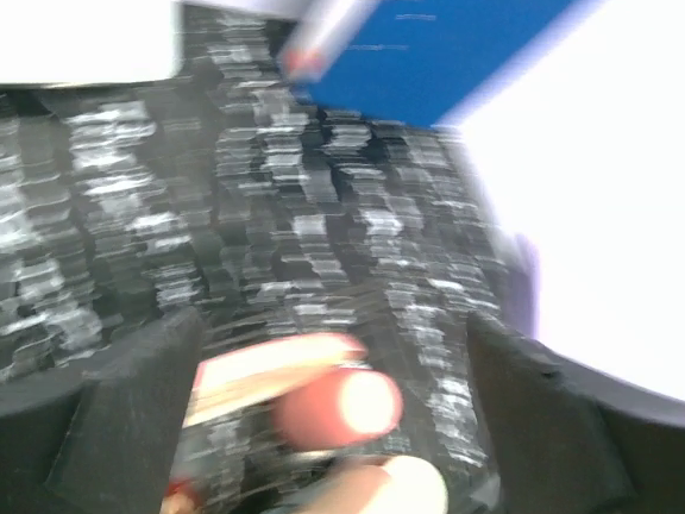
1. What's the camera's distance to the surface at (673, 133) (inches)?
~26.2 inches.
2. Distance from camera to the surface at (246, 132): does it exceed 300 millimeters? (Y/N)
Y.
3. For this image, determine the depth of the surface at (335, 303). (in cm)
~57.8 centimeters.
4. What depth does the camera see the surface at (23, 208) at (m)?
~0.420 meters.
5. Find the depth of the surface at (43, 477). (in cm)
~6.8 centimeters.
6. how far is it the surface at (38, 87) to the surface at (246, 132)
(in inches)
~9.0 inches.
